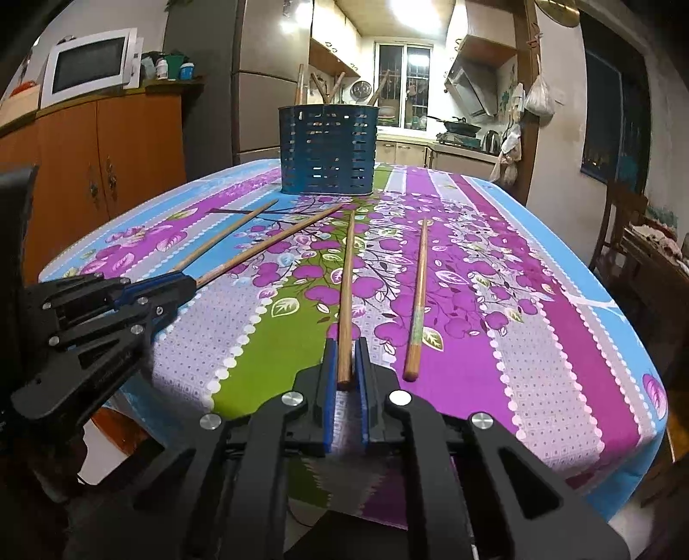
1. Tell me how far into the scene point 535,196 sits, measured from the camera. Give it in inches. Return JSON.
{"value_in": 47.0}
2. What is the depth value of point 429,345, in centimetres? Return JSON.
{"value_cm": 14.0}
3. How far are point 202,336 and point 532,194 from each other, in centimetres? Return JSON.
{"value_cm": 167.1}
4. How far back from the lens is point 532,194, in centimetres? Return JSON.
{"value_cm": 119.3}
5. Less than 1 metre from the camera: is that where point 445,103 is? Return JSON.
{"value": false}
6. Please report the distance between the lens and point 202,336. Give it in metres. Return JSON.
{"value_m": 0.138}
